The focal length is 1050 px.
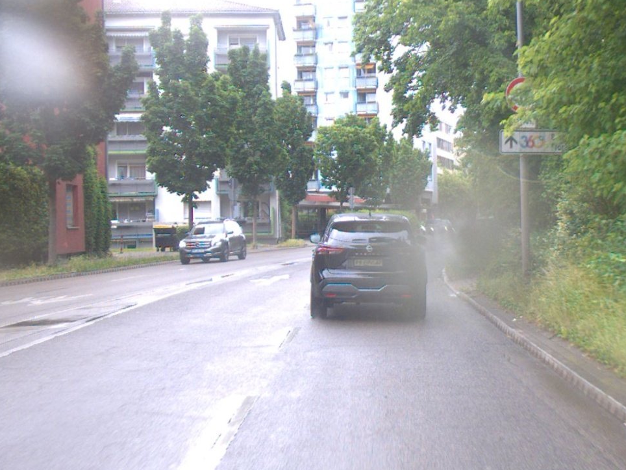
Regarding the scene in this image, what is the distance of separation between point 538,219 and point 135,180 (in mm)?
50540

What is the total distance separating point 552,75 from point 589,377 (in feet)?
22.1

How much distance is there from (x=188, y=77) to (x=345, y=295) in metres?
36.5

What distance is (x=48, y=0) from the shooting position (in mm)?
34344

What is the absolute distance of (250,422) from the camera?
27.1ft

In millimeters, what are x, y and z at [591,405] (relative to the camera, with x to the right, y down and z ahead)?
(2432, 1425, 9017)

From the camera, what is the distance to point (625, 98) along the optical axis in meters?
13.6

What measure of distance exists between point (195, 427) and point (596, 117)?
818 centimetres

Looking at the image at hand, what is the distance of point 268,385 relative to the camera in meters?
10.3

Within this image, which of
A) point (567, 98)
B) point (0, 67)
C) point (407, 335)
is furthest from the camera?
point (0, 67)

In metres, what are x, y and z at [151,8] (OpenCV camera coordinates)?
(-11.62, -15.58, 77.03)

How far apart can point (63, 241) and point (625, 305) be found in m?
32.6

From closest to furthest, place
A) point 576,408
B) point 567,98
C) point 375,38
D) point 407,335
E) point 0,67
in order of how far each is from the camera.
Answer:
point 576,408 → point 567,98 → point 407,335 → point 375,38 → point 0,67

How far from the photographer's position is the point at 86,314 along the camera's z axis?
18574mm

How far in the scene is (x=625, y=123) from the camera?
1332 cm

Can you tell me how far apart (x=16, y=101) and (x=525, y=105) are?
73.2 feet

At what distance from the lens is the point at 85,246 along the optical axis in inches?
1785

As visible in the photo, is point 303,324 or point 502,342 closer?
point 502,342

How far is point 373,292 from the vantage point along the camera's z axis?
1546 cm

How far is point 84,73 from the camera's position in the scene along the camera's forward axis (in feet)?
113

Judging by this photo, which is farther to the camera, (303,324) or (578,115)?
(303,324)

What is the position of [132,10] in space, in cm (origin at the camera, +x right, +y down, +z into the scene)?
(-1282, -1527, 7621)

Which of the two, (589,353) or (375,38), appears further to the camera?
(375,38)
